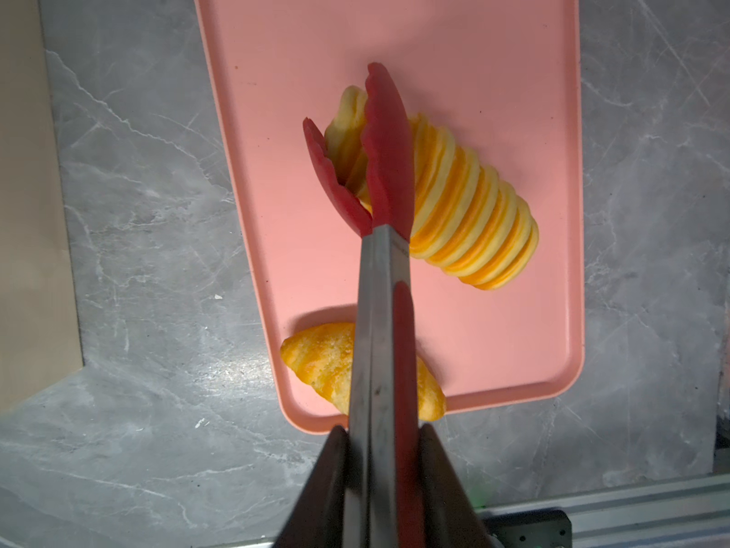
Quick one: the surface at <255, 482> nearer the lens than the surface at <585, 221>?
Options: No | Yes
No
Quick one: the surface at <331, 32> nearer the lens than the surface at <429, 358>?
Options: Yes | No
Yes
What's the z-distance of the surface at <289, 337> from the camera?
Options: 135 mm | 271 mm
271 mm
How far into the scene is the surface at <523, 90>, counting from the camera?
Options: 116 mm | 878 mm | 228 mm | 447 mm
228 mm
Find the distance between the surface at <170, 61> and the camera.
Options: 26 mm | 233 mm | 55 mm | 113 mm
233 mm
